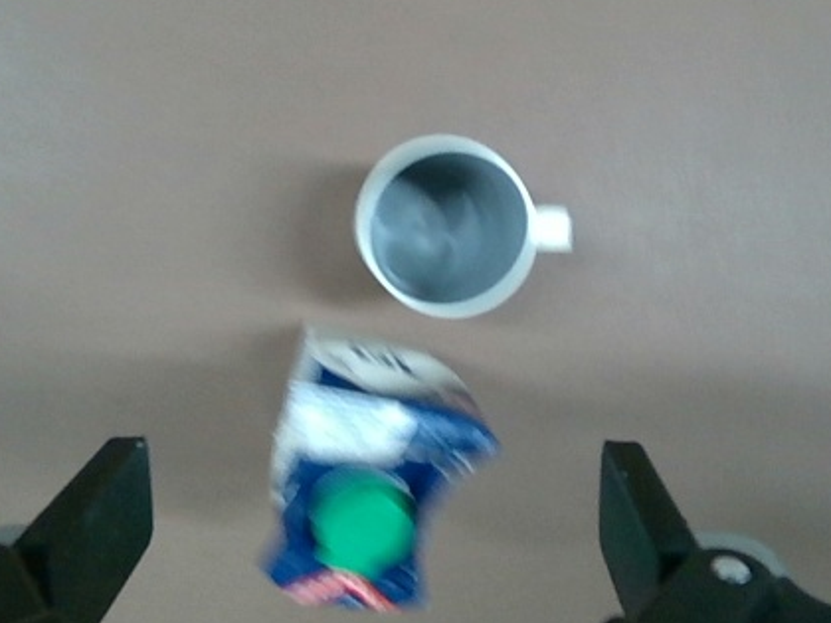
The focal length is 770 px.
**Question:** How far should the end effector advance along its axis to be level with the cup at 444,228? A rough figure will do. Reply in plain English.
**Answer:** Along the tool axis, the cup at 444,228 sits beyond the tool tip by 286 millimetres.

**Question:** How far across, left or right, is the milk at 367,491 from the jaws? A rough figure will do. Reply in plain English.
**Answer:** The off-center distance of the milk at 367,491 from the gripper centerline is 12 millimetres left.

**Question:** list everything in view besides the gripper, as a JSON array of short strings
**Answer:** ["white cup", "blue and white carton with green cap"]

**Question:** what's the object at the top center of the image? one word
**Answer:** Mug

**Question:** Right or left: which way to slide the gripper toward the cup at 444,228? Reply in plain English.
**Answer:** The side of the gripper that the cup at 444,228 is on is the right.

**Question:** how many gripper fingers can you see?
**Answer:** Two gripper fingers are visible.

